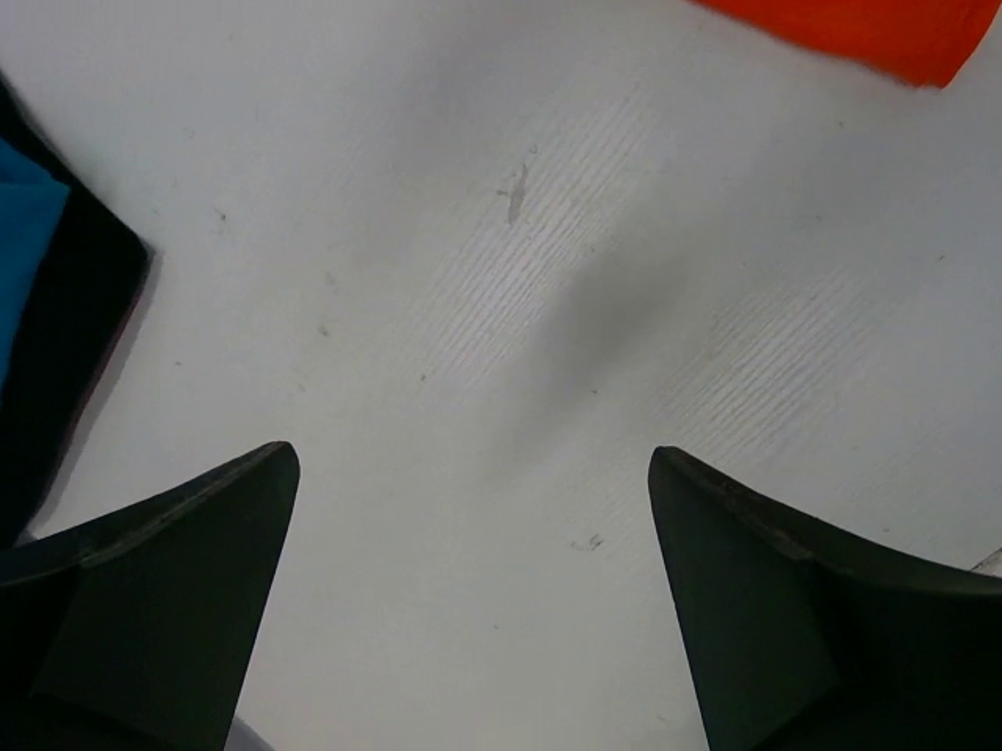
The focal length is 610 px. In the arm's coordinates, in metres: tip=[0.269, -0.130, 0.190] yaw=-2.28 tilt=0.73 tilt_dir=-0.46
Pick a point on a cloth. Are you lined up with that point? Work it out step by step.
Cloth: at (916, 39)
Spot straight below the gripper: (558, 357)
Gap right in the image ~ 0.144 m
Gap up in the image ~ 0.136 m
Image right, in the arm's axes = (cos(yaw), sin(yaw)) = (cos(-2.28), sin(-2.28)) = (-0.651, -0.759)
Image up, in the arm's axes = (-sin(yaw), cos(yaw)) = (0.759, -0.651)
Move = gap right * image right + gap up * image up = 0.144 * (-0.651, -0.759) + 0.136 * (0.759, -0.651) = (0.009, -0.198) m
New position = tip + move = (0.269, -0.130) + (0.009, -0.198) = (0.278, -0.328) m
Length of the move = sqrt(0.009**2 + (-0.198)**2) = 0.198 m
Lined up (within 0.02 m)? 0.198 >= 0.02, so no
